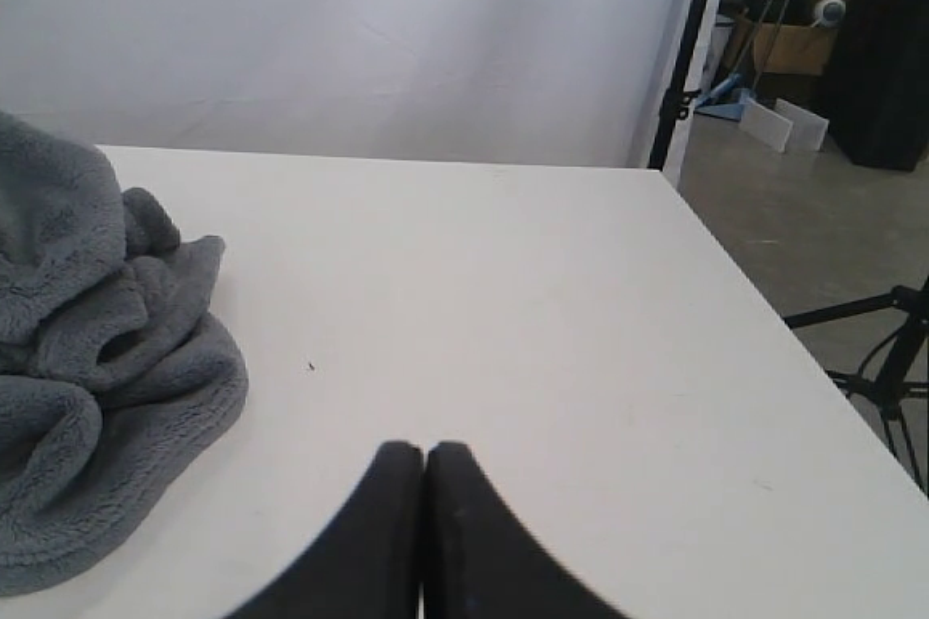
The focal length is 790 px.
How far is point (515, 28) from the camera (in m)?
1.092
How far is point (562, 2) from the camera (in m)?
1.079
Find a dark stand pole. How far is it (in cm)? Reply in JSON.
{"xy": [677, 101], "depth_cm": 111.6}
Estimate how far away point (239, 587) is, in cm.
31.1
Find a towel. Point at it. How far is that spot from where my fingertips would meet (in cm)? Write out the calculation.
Where the fingertips would meet: at (424, 541), depth ~ 12.0 cm
Towel: at (71, 368), depth ~ 32.9 cm
Ahead = object depth - fingertip depth = 32.9 - 12.0 = 20.9 cm
Right of the fingertips ~ -14.3 cm
Down from the fingertips ~ -1.3 cm
Straight-line distance = sqrt(ahead**2 + right**2 + down**2) = sqrt(20.9**2 + (-14.3)**2 + (-1.3)**2) = 25.4 cm
